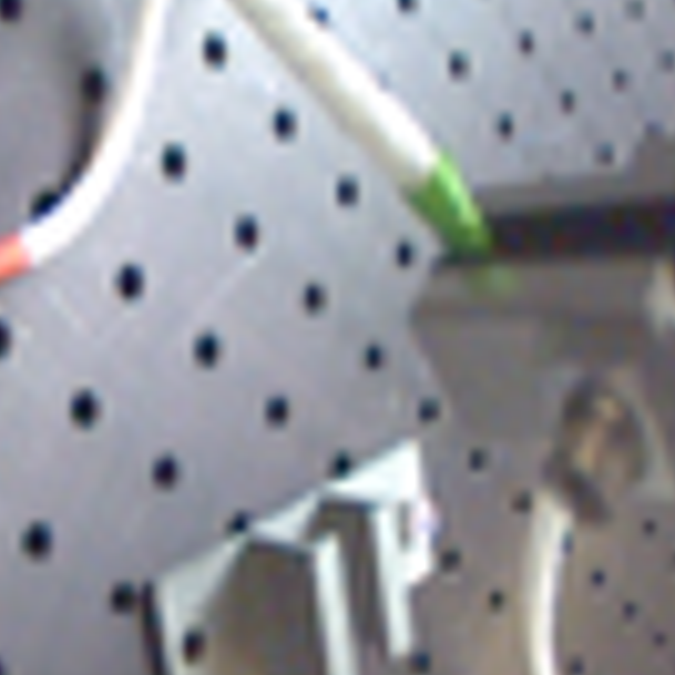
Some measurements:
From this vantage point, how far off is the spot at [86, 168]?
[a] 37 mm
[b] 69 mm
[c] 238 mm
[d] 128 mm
[c] 238 mm
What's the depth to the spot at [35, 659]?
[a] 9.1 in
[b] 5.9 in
[a] 9.1 in
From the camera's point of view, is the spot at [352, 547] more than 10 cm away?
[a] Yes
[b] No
[a] Yes
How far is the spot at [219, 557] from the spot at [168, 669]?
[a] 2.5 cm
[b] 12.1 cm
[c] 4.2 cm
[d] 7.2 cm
[a] 2.5 cm
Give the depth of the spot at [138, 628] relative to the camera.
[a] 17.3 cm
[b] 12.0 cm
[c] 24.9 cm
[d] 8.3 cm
[c] 24.9 cm
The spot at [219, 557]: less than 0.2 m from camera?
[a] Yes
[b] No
[b] No
